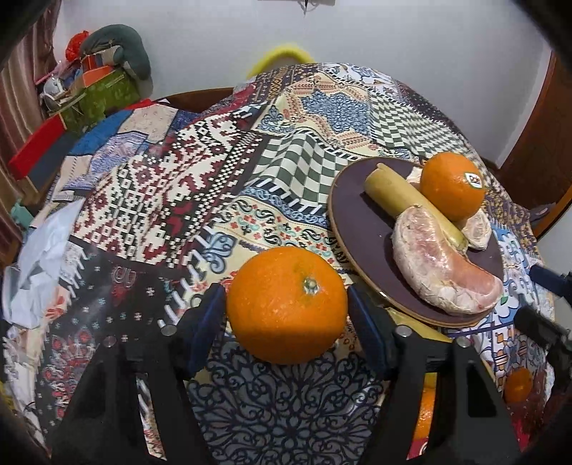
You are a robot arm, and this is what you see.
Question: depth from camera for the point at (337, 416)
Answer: 8.7 cm.

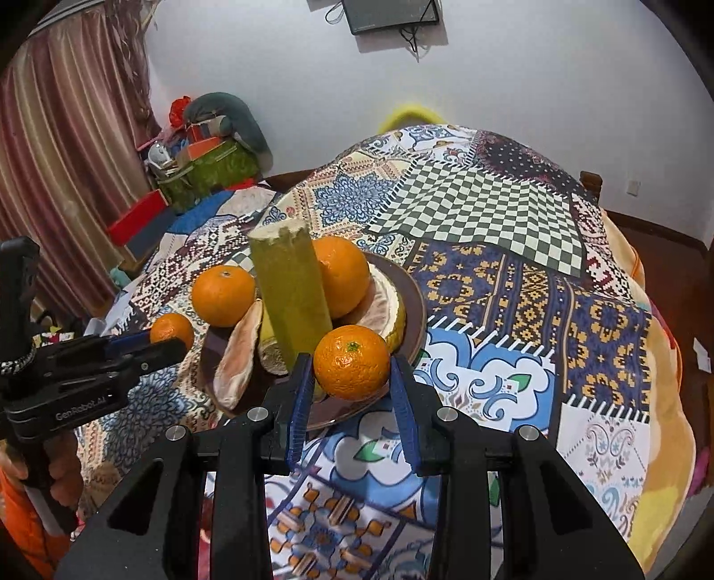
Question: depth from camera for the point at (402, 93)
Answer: 101.3 cm.

